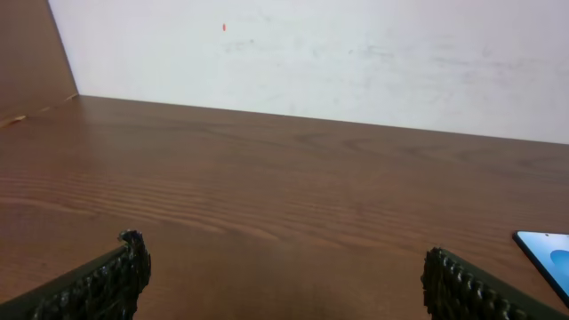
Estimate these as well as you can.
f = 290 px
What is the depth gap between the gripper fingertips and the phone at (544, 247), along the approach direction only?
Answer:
Around 7.0 inches forward.
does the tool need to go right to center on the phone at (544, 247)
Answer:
Yes
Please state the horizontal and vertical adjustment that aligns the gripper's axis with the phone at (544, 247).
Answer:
Move the gripper 11.4 inches right and 6.2 inches down.
